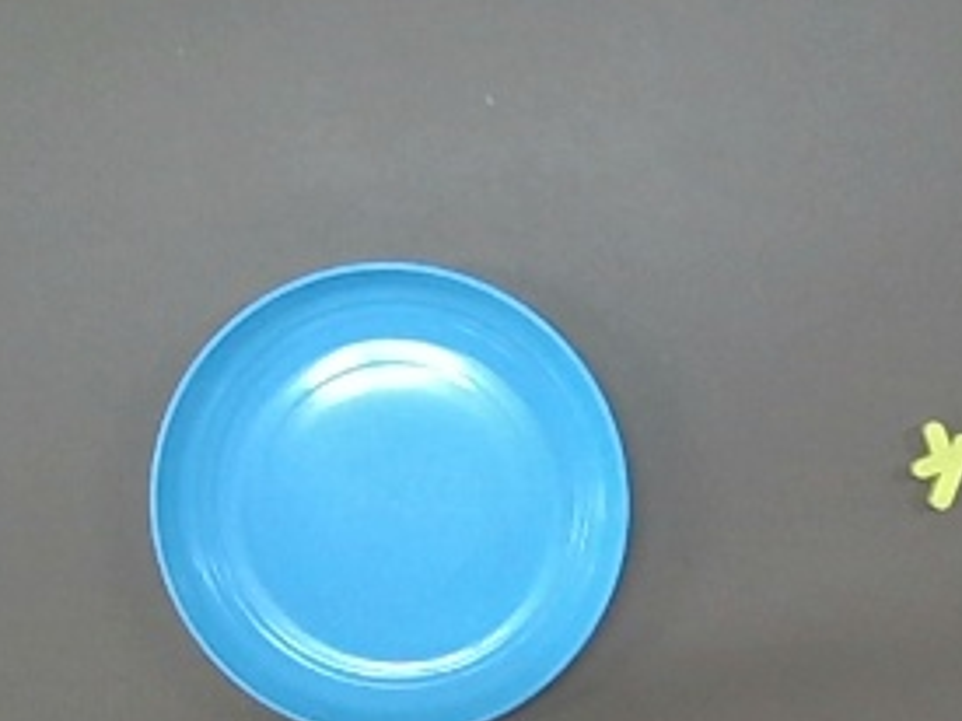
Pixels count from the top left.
1. Range to the blue plate, in cm? Round it.
The estimated depth of the blue plate from the camera is 57 centimeters.
2. With the gripper opened to 30 centimeters, will the blue plate fit between the fingers? Yes or no?
yes
